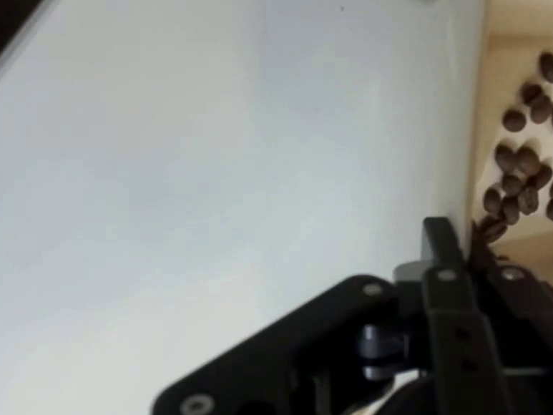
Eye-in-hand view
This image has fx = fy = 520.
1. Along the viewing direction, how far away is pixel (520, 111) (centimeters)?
19.3cm
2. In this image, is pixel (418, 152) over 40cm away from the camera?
no
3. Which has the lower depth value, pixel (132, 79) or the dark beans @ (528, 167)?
pixel (132, 79)
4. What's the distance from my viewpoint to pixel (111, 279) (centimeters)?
16.7cm
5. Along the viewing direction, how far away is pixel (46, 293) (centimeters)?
15.8cm
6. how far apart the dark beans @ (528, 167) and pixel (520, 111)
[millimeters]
24mm
